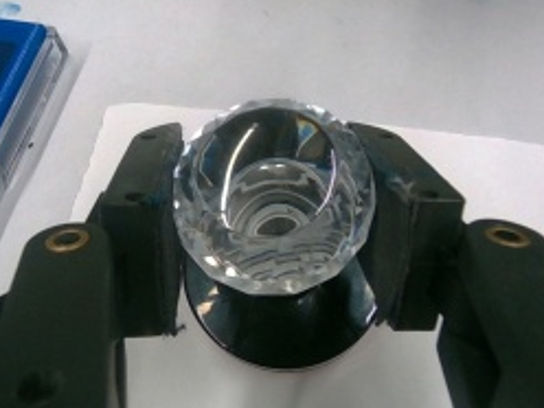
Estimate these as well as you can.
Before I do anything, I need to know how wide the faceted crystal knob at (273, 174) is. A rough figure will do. roughly 38mm
